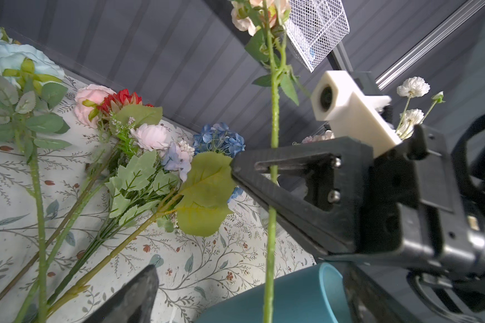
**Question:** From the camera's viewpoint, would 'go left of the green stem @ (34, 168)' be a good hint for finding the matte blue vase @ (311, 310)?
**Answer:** no

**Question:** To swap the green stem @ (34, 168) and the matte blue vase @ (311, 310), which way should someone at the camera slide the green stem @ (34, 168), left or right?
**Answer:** right

